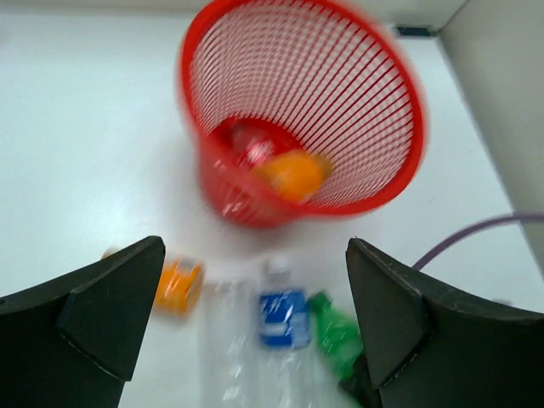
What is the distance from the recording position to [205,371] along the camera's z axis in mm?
413

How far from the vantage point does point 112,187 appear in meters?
0.447

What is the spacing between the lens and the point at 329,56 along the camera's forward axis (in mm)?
439

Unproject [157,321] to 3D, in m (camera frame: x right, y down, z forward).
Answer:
(-0.135, 0.143, 0.415)

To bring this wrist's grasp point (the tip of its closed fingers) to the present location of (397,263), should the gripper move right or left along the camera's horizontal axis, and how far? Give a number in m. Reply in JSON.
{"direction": "right", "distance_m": 0.048}

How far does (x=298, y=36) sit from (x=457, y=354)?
439 millimetres

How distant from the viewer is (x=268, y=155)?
1.643 feet

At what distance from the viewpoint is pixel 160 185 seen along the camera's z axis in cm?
46.6

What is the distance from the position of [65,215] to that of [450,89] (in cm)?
75.8

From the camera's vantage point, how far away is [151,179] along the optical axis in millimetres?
465

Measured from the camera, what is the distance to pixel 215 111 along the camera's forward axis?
0.461 meters

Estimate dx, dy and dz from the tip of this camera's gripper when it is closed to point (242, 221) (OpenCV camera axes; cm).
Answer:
(-2.7, 0.3, 31.9)

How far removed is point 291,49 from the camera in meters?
0.439

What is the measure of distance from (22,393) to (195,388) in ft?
1.257

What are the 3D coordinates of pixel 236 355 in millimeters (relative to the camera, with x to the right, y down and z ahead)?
(-37, 190, 426)

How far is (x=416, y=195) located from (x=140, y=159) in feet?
1.522

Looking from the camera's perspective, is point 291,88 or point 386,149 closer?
point 386,149

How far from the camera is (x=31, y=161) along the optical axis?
0.427 meters

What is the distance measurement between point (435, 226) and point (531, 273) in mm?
223

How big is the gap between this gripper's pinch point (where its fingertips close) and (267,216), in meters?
0.254

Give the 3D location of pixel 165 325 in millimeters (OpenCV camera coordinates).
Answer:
(-125, 148, 416)

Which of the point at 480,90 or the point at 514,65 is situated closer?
the point at 514,65

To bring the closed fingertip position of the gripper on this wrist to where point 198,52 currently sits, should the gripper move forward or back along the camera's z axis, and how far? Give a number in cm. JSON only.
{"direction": "forward", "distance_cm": 16.8}

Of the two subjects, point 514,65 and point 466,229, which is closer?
point 466,229

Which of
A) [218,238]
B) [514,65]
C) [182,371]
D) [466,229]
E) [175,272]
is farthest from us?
[514,65]

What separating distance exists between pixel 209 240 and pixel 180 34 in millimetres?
350

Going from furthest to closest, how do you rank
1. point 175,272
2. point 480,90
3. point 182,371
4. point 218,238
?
point 480,90 > point 218,238 > point 182,371 > point 175,272
